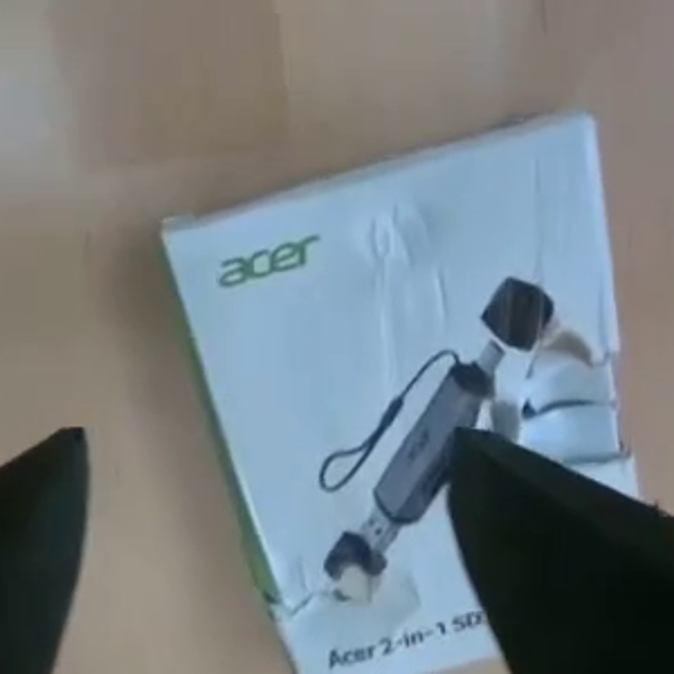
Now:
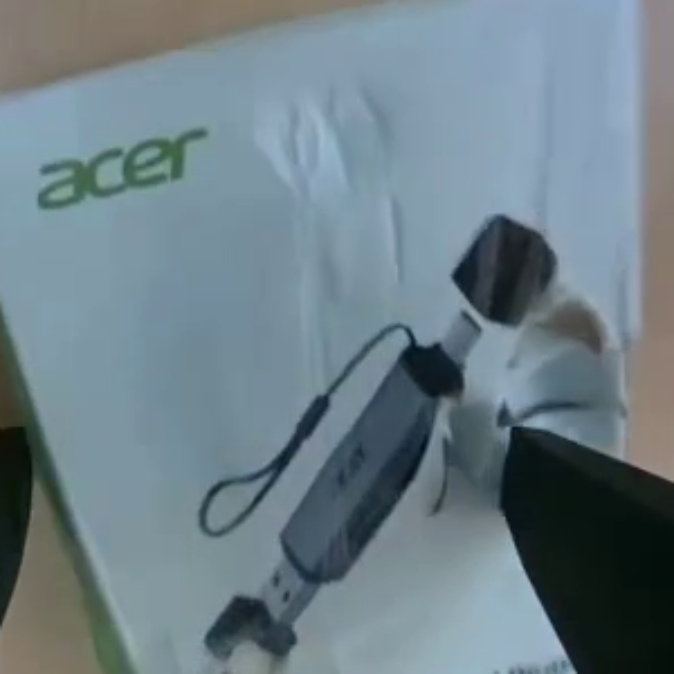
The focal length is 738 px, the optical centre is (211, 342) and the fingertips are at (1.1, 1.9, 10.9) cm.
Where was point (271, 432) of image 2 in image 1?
[364, 421]
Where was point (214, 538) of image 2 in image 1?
[329, 492]
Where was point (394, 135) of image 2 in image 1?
[437, 231]
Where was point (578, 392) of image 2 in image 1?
[579, 393]
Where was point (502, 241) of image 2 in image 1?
[513, 294]
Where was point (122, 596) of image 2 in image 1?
[267, 534]
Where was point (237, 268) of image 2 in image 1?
[340, 318]
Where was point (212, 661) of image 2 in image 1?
[328, 580]
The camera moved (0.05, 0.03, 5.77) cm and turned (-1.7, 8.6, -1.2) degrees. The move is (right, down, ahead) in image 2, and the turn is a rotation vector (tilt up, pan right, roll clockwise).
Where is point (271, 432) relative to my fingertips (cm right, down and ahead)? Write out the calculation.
In image 1: (364, 421)
Lens distortion: small
With the camera's turn undone = (364, 421) rotated by (1.7, -8.6, 1.2) degrees = (249, 400)
Disparity in y = 400 − 432 = -32 px
Pixels from centre = 400 − 342 = 58 px
Depth = (focal length × move down − pixels from centre × move ahead) ÷ disparity = (738 × 0.03 − 58 × 5.77) ÷ (-32) = (22.14 − 334.66) ÷ (-32) = -312.52 ÷ (-32) = 9.8 cm
Right of the camera = (x − centre x) × depth ÷ focal length = (271 − 211) × 9.8 ÷ 738 = 0.8 cm
Down from the camera = (y − centre y) × depth ÷ focal length = (432 − 342) × 9.8 ÷ 738 = 1.2 cm
From the fingertips = (right, down, depth) − fingertips = (0.8, 1.2, 9.8) − (1.1, 1.9, 10.9) = (-0.3, -0.7, -1.1) cm
Would the fingertips close on that exact spot? maybe
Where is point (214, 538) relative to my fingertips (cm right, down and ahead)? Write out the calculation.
In image 1: (329, 492)
Lens distortion: small
With the camera's turn undone = (329, 492) rotated by (1.7, -8.6, 1.2) degrees = (214, 469)
Disparity in y = 469 − 538 = -69 px
Pixels from centre = 469 − 342 = 127 px
Depth = (focal length × move down − pixels from centre × move ahead) ÷ disparity = (738 × 0.03 − 127 × 5.77) ÷ (-69) = (22.14 − 732.79) ÷ (-69) = -710.65 ÷ (-69) = 10.3 cm
Right of the camera = (x − centre x) × depth ÷ focal length = (214 − 211) × 10.3 ÷ 738 = 0.0 cm
Down from the camera = (y − centre y) × depth ÷ focal length = (538 − 342) × 10.3 ÷ 738 = 2.7 cm
From the fingertips = (right, down, depth) − fingertips = (0.0, 2.7, 10.3) − (1.1, 1.9, 10.9) = (-1.1, 0.8, -0.6) cm
Would the fingertips close on that exact spot? yes
